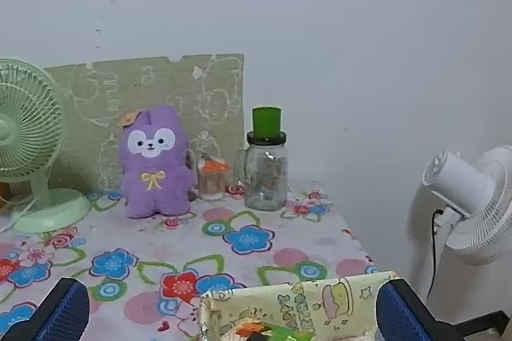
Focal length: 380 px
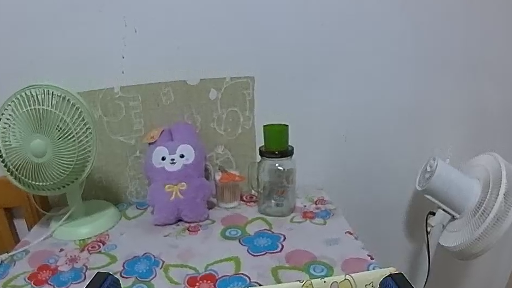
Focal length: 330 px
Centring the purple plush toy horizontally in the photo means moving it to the right.
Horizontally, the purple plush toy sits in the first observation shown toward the left.
